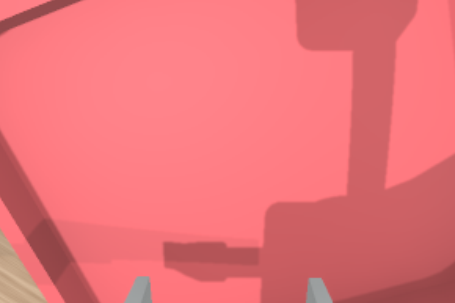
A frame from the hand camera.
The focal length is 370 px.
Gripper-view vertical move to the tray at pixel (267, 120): Up.
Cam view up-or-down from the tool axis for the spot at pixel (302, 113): Up.
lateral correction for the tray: Right.
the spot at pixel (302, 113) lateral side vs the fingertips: Right.
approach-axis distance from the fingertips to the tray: 2.8 centimetres.
